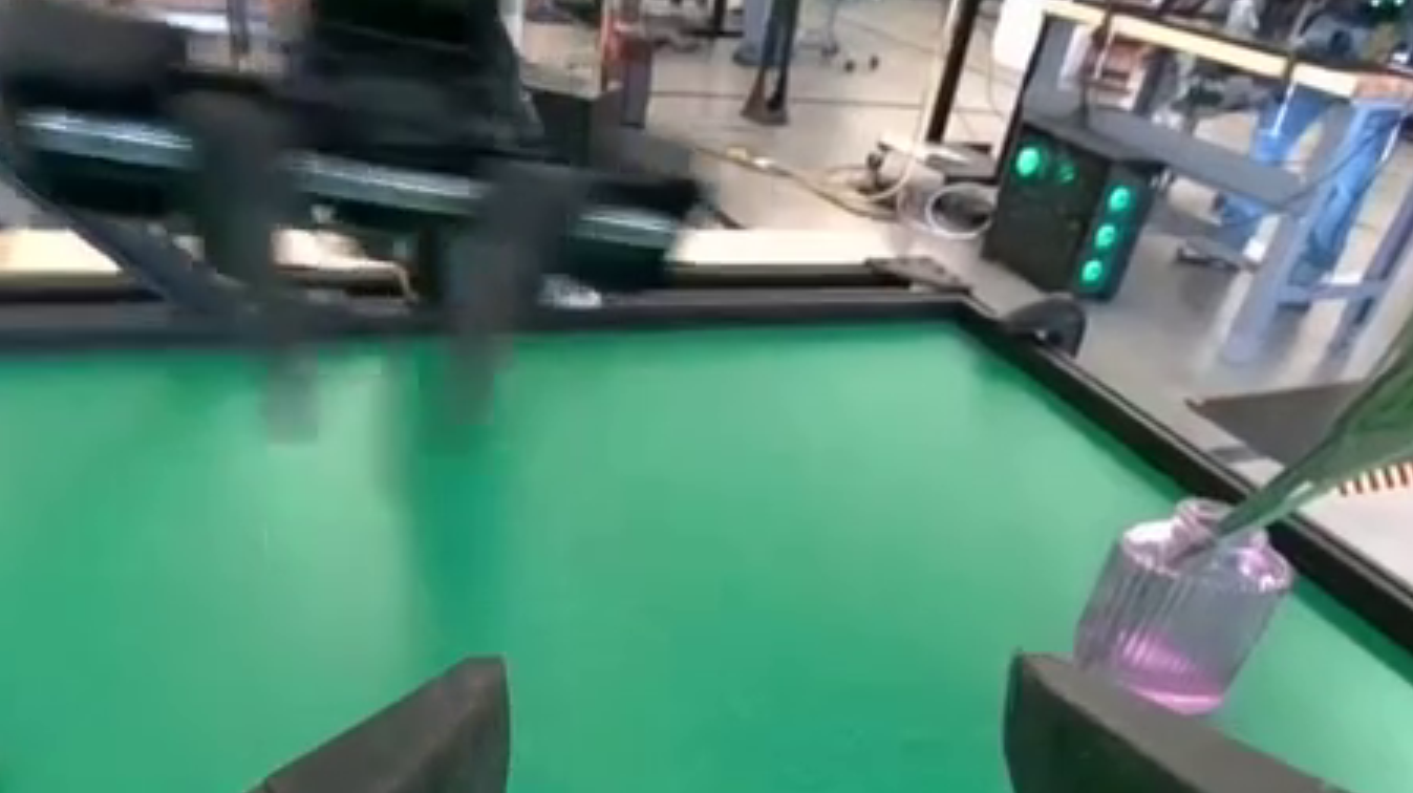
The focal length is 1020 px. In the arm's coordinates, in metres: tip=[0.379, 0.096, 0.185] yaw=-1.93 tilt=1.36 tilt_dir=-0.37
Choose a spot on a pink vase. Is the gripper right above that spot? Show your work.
Pink vase: at (1178, 612)
Where the gripper would land: below the picture
Gap right in the picture ≈ 0.196 m
Gap up in the picture ≈ 0.229 m
Picture right, in the arm's axes = (cos(yaw), sin(yaw)) = (cos(-1.93), sin(-1.93)) = (-0.352, -0.936)
Picture up, in the arm's axes = (-sin(yaw), cos(yaw)) = (0.936, -0.352)
Move = gap right × picture right + gap up × picture up = 0.196 × (-0.352, -0.936) + 0.229 × (0.936, -0.352) = (0.145, -0.264) m
Target = tip + move = (0.379, 0.096) + (0.145, -0.264) = (0.524, -0.168) m
Length of the move = √(0.145² + (-0.264)²) = 0.301 m
Lined up (within 0.02 m)? 0.301 ≥ 0.02, so no
